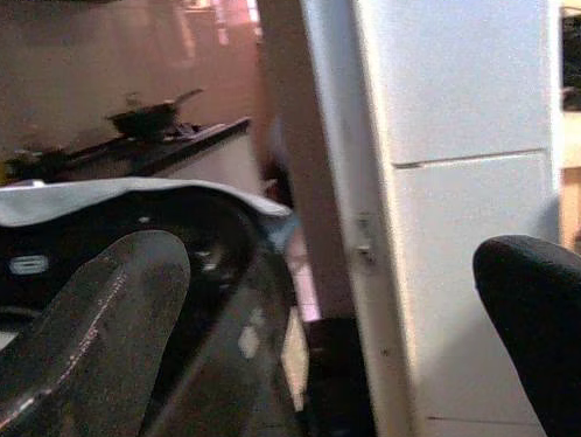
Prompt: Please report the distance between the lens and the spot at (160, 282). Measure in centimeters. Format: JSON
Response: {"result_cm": 8.8}

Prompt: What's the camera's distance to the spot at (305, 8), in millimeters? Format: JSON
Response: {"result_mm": 374}

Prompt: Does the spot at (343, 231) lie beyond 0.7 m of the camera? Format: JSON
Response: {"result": false}

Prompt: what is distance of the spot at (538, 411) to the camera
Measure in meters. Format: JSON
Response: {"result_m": 0.083}

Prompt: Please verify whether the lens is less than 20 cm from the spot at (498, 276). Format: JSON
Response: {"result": true}

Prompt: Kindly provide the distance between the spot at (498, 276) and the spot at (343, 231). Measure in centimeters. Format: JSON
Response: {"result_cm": 34.4}

